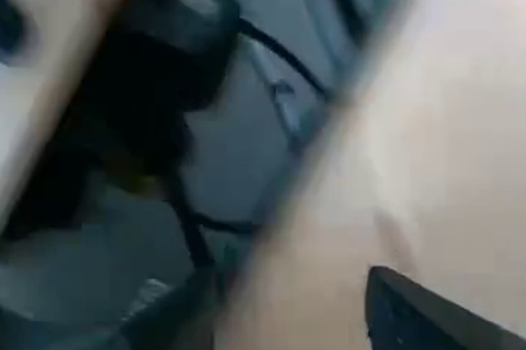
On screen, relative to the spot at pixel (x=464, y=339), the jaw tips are higher.
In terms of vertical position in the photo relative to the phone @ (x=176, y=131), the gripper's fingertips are further down.
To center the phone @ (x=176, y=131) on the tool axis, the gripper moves 1.2 inches to the left and 1.1 inches up.
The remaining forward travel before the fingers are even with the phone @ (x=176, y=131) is 1.6 inches.
